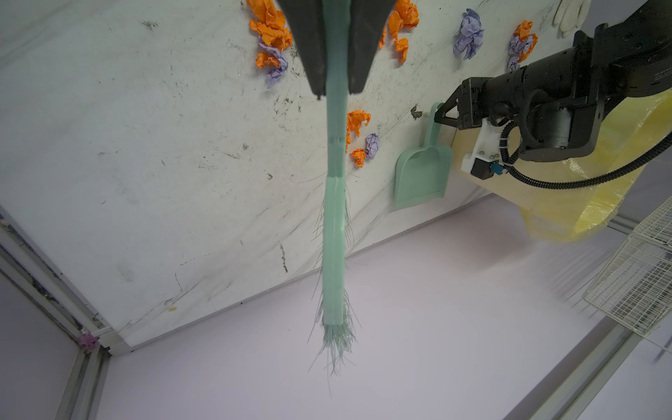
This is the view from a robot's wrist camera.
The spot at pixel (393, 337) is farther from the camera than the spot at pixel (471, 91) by 0.075 meters.
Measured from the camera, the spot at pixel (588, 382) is 0.343 meters away.
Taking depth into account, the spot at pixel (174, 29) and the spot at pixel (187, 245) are 0.262 meters apart.
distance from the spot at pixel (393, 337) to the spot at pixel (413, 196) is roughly 0.298 meters
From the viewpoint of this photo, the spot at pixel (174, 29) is 0.254 meters away.
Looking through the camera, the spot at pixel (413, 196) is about 0.569 meters away.
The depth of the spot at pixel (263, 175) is 0.372 meters.
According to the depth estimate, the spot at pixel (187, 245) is 0.365 meters from the camera.
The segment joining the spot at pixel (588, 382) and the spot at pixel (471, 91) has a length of 0.434 meters.
